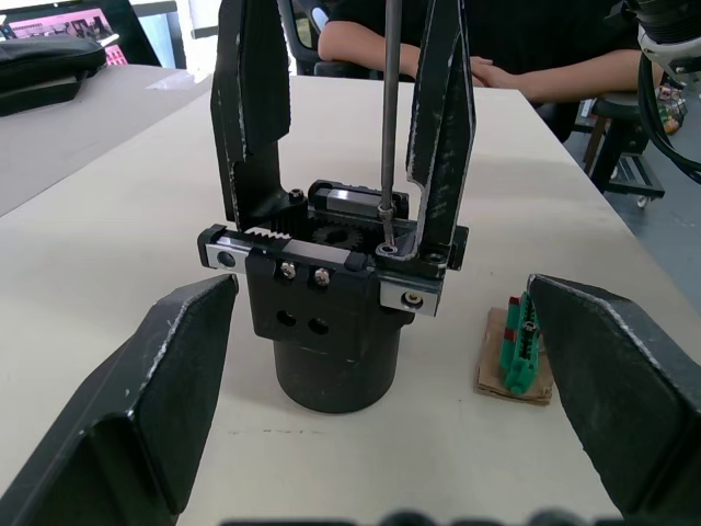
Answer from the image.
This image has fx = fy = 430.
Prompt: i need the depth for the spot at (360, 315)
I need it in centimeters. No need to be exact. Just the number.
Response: 12

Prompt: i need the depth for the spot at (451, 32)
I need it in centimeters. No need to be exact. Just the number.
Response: 9

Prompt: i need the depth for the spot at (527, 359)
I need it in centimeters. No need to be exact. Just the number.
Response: 16

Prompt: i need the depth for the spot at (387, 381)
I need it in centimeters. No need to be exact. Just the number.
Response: 16

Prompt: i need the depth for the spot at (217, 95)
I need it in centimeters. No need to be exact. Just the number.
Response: 11

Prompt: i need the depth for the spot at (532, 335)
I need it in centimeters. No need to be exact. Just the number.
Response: 17

